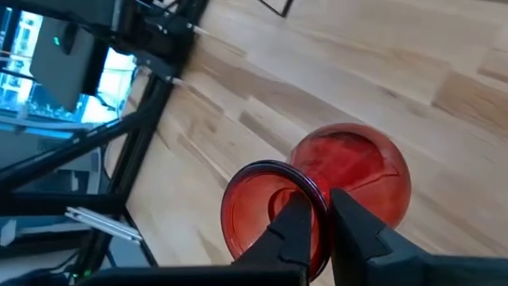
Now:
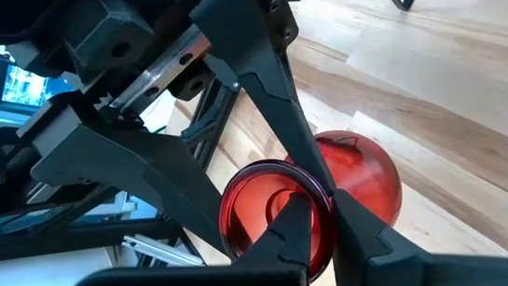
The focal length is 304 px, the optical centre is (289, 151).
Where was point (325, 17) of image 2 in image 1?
[235, 23]
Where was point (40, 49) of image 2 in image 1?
moved
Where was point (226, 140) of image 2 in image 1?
[162, 125]
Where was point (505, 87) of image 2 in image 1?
[337, 71]
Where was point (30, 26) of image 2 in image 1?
out of view
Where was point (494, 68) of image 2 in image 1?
[332, 58]
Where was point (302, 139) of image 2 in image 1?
moved
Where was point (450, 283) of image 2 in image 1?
on the gripper
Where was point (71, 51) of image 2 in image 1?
out of view
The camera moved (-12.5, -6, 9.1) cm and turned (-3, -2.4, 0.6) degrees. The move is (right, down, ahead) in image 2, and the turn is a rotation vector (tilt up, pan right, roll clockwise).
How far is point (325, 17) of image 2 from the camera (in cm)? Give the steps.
Match in image 1: (235, 23)
Lens distortion: small
Without the rotation = (235, 23) rotated by (3, 2.4, -0.6) degrees = (245, 5)
Disparity in x = 245 − 325 = -80 px
Pixels from centre = 245 − 289 = -44 px
Depth = (focal length × move right − pixels from centre × move ahead) / disparity = (304 × (-12.5) − (-44) × 9.1) / (-80) = (-3800 − (-400.4)) / (-80) = -3399.6 / (-80) = 42.5 cm
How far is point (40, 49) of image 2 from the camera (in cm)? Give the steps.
Match in image 1: it moved, so can't triangulate
Estimated depth ≈ 10.9 cm
